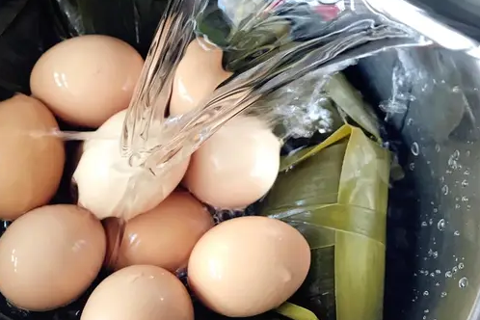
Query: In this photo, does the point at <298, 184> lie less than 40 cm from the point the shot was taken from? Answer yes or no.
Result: no
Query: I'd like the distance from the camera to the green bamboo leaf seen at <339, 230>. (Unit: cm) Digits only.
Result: 52.5
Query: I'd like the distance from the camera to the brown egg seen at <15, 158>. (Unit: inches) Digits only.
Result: 20.6
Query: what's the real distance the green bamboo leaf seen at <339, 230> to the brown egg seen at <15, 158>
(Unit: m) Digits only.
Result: 0.144
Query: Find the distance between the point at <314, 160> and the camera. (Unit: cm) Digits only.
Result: 55.1
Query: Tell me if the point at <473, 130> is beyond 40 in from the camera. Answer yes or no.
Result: no
